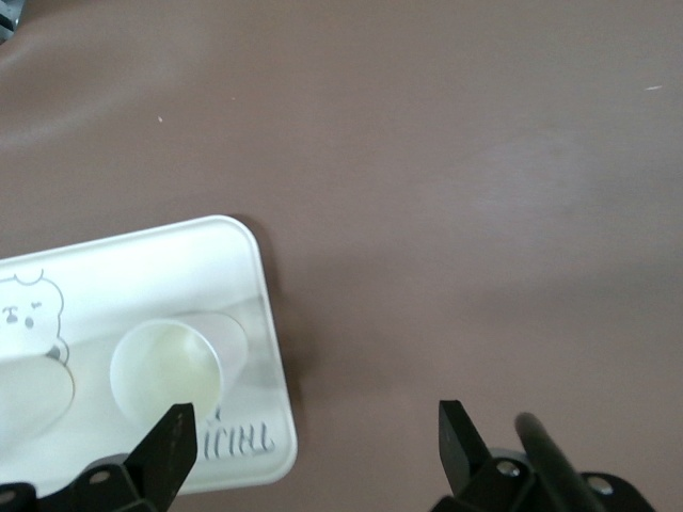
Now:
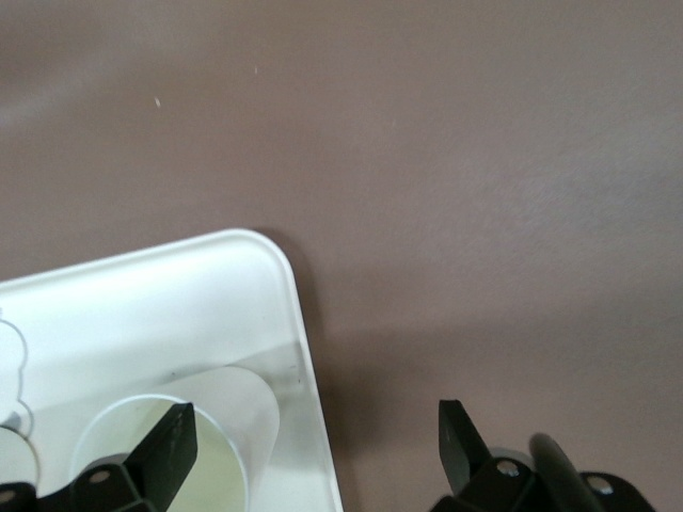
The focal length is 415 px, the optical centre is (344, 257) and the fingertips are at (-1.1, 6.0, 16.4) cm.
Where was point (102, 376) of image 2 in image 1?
[120, 319]
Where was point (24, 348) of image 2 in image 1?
[61, 299]
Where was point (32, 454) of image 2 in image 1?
[69, 376]
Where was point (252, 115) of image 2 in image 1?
[230, 131]
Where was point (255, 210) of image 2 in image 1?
[231, 201]
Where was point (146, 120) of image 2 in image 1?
[151, 132]
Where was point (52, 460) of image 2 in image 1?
[85, 380]
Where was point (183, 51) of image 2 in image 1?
[178, 82]
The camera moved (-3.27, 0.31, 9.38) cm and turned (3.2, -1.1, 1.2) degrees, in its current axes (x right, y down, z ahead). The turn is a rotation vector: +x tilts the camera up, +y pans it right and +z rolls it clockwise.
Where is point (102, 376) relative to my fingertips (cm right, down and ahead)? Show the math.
Same point in image 1: (120, 319)
Lens distortion: small
With the camera's turn undone = (120, 319) rotated by (-3.2, 1.1, -1.2) degrees = (130, 347)
Shift in y = 347 - 376 = -29 px
Pixels from centre = 347 - 257 = 90 px
Depth = (focal length * move down - pixels from centre * move ahead) / shift = (415 * 0.31 - 90 * 9.38) / (-29) = (128.65 - 844.2) / (-29) = -715.55 / (-29) = 24.7 cm
Right of the camera ~ -14.6 cm
Down from the camera ~ 7.1 cm
From the fingertips = (right, down, depth) - fingertips = (-14.6, 7.1, 24.7) - (-1.1, 6.0, 16.4) = (-13.5, 1.1, 8.3) cm
If I closed now, would that point be between the fingertips? no
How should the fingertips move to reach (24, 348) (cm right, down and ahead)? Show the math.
Same point in image 1: (61, 299)
Lens distortion: small
With the camera's turn undone = (61, 299) rotated by (-3.2, 1.1, -1.2) degrees = (72, 328)
Shift in x = 72 - 24 = 48 px
Pixels from centre = 72 - 344 = -272 px
Depth = (focal length * move right - pixels from centre * move ahead) / shift = (415 * (-3.27) - (-272) * 9.38) / 48 = (-1357.05 - (-2551.36)) / 48 = 1194.31 / 48 = 24.9 cm
Right of the camera ~ -19.5 cm
Down from the camera ~ 5.5 cm
From the fingertips = (right, down, depth) - fingertips = (-19.5, 5.5, 24.9) - (-1.1, 6.0, 16.4) = (-18.4, -0.5, 8.5) cm
If I closed now, would that point be between the fingertips? no
